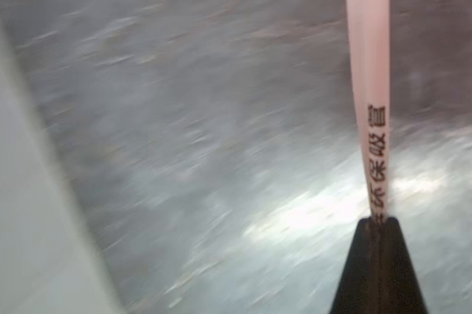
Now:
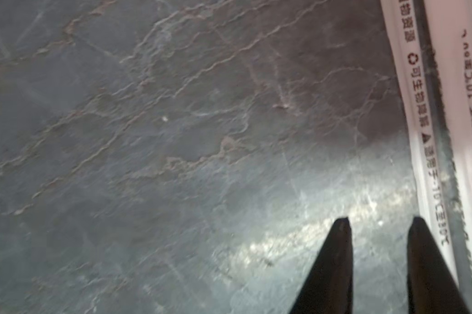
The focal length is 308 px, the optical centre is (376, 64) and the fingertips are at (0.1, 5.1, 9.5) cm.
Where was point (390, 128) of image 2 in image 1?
out of view
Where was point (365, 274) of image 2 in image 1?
[466, 165]
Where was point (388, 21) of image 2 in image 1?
out of view
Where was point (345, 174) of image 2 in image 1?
[461, 56]
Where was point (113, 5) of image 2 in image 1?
out of view
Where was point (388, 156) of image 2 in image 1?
out of view
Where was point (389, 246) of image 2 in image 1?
out of view
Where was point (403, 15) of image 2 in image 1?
out of view
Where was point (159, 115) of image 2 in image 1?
out of view
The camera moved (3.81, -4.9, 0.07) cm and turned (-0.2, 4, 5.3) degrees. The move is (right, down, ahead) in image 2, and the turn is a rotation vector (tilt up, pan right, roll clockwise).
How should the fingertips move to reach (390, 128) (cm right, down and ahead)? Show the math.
Match in image 1: out of view, so can't triangulate
Depth by eye ≈ 12.3 cm
Right of the camera ≈ 0.6 cm
Down from the camera ≈ 2.4 cm
Offset = (right, down, depth) − fingertips = (0.6, 2.4, 12.3) − (0.1, 5.1, 9.5) = (0.5, -2.7, 2.8) cm
Would closing now pinch that exact spot? no
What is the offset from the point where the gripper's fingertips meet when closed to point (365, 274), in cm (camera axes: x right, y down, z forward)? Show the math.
Match in image 1: (466, 165)
Lens distortion: small
Corrected for the turn = (466, 165) rotated by (0.2, -4, -5.3) degrees = (452, 154)
Disparity in y = 154 − 274 = -120 px
Pixels from centre = 154 − 64 = 90 px
Depth = (focal length × move down − pixels from centre × move ahead) ÷ disparity = (308 × (-4.9) − 90 × 0.07) ÷ (-120) = (-1509.2 − 6.3) ÷ (-120) = -1515.5 ÷ (-120) = 12.6 cm
Right of the camera ≈ -0.5 cm
Down from the camera ≈ 8.0 cm
Offset = (right, down, depth) − fingertips = (-0.5, 8.0, 12.6) − (0.1, 5.1, 9.5) = (-0.6, 2.9, 3.1) cm
Would closing now pinch that exact spot? no
